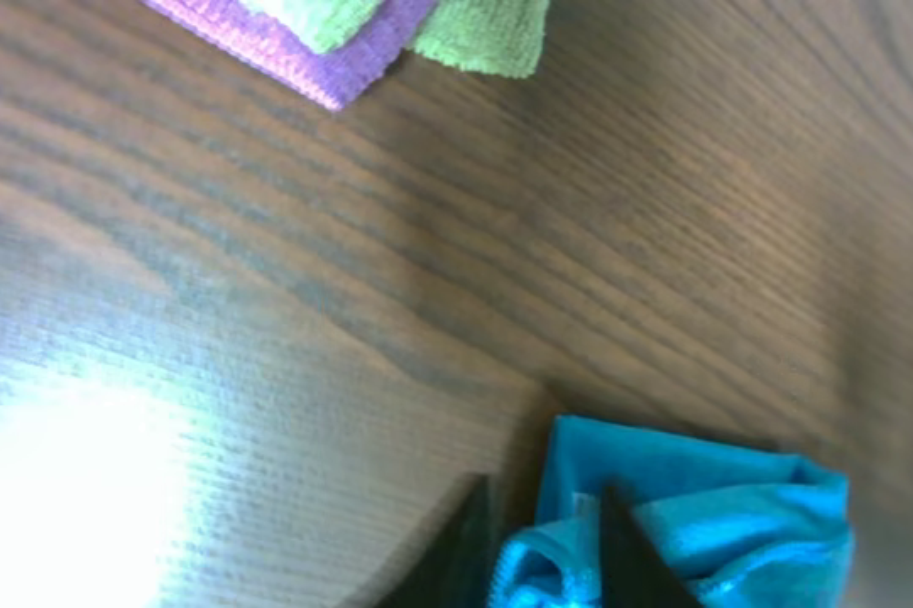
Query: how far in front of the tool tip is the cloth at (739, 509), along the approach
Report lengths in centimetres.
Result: It's 7.9cm.
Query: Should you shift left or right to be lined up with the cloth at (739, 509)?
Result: Right, no doubt.
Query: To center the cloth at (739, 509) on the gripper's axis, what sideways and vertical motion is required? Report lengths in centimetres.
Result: It's 7.6cm right and 8.6cm down.
